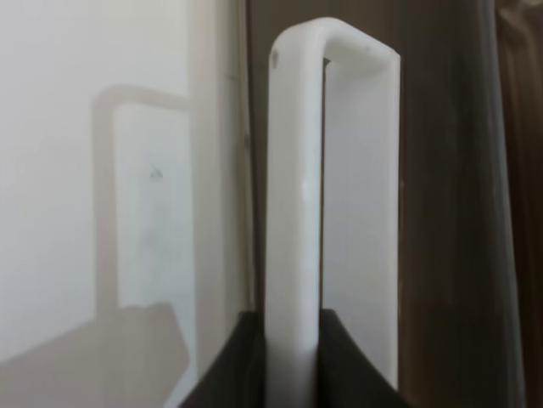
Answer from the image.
depth of pixel (x=108, y=95): 14.3cm
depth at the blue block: blue block not found
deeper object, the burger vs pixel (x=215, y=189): not in view
white loop handle position in the image: (x=293, y=213)
true distance pixel (x=43, y=207) to pixel (x=150, y=366): 5.4cm
